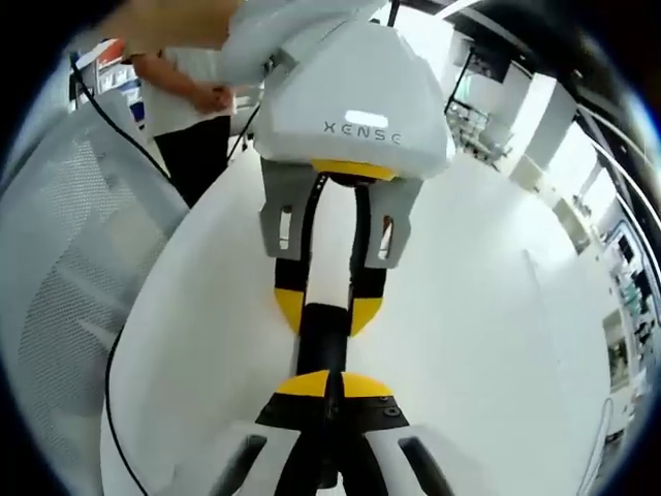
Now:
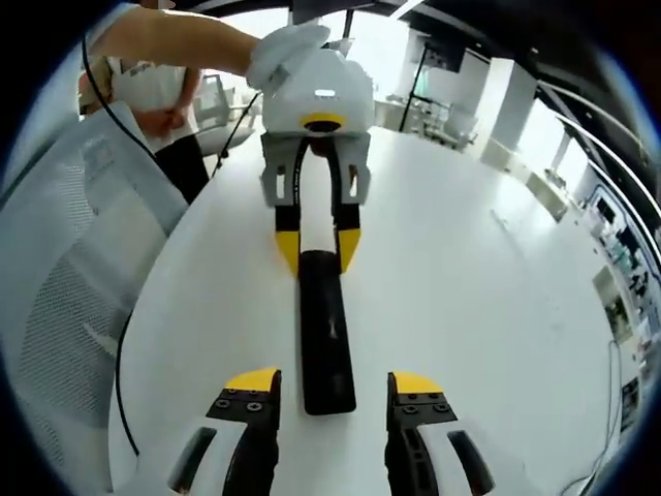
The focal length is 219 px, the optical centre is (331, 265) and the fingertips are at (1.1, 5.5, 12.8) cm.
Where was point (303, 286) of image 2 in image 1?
[302, 344]
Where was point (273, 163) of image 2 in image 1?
[275, 200]
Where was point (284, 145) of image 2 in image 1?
[293, 174]
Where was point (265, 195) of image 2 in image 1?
[264, 240]
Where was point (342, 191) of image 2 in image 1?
[368, 250]
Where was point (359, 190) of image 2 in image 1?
[392, 250]
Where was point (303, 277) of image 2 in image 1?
[304, 335]
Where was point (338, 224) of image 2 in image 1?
[355, 287]
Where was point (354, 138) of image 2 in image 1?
[398, 180]
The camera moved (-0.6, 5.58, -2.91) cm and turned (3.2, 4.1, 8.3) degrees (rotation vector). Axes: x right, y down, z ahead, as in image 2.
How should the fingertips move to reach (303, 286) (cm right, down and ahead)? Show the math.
Same point in image 1: (302, 344)
Lens distortion: small
Without the rotation = (302, 344) rotated by (-3.2, -4.1, -8.3) degrees = (298, 364)
Disparity in y = 364 - 286 = 78 px
Pixels from centre = 364 - 265 = 99 px
Depth = (focal length * move down - pixels from centre * move ahead) / disparity = (219 * 5.58 - 99 * (-2.91)) / 78 = (1222.02 - (-288.09)) / 78 = 1510.11 / 78 = 19.4 cm
Right of the camera = (x - centre x) * depth / focal length = (303 - 331) * 19.4 / 219 = -2.5 cm
Down from the camera = (y - centre y) * depth / focal length = (286 - 265) * 19.4 / 219 = 1.9 cm
From the fingertips = (right, down, depth) - fingertips = (-2.5, 1.9, 19.4) - (1.1, 5.5, 12.8) = (-3.6, -3.6, 6.6) cm
Between the fingers? no
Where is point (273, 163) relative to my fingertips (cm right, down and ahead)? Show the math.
Same point in image 1: (275, 200)
Lens distortion: too large to triangulate
Depth ~ 16.0 cm
Right of the camera ~ -4.7 cm
Down from the camera ~ -8.3 cm
From the fingertips = (right, down, depth) - fingertips = (-4.7, -8.3, 16.0) - (1.1, 5.5, 12.8) = (-5.8, -13.8, 3.2) cm
Between the fingers? no
